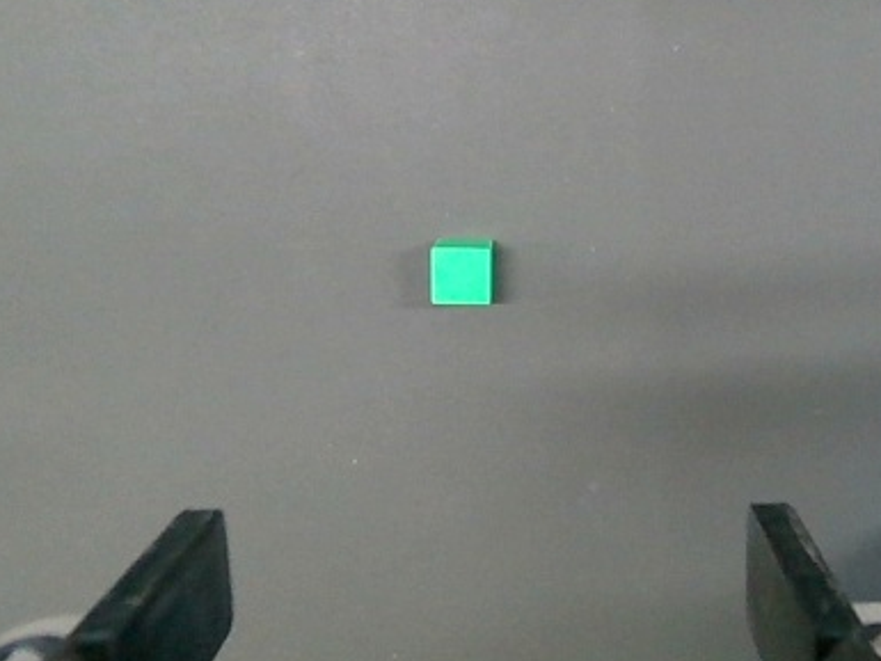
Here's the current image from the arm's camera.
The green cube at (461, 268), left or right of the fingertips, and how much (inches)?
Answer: left 1.7 in
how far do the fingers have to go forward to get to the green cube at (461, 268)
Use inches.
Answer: 15.3 in
